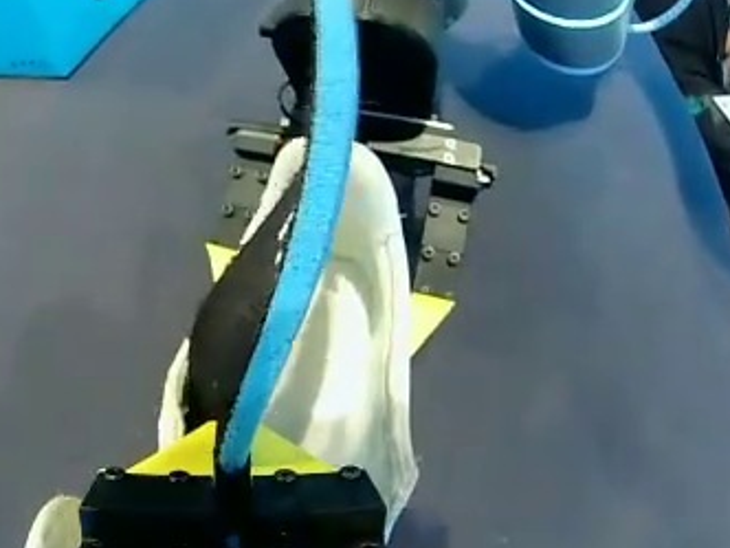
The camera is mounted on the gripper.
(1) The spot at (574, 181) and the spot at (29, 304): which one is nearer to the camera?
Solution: The spot at (29, 304).
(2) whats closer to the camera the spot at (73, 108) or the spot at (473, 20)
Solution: The spot at (73, 108).
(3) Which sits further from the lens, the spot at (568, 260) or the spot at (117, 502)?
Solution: The spot at (568, 260).
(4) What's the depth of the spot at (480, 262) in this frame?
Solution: 11.2 in.
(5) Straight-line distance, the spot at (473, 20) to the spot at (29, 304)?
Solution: 19.0 in.
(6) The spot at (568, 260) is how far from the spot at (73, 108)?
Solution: 15.8 in.
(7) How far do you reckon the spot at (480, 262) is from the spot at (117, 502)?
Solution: 9.8 in.
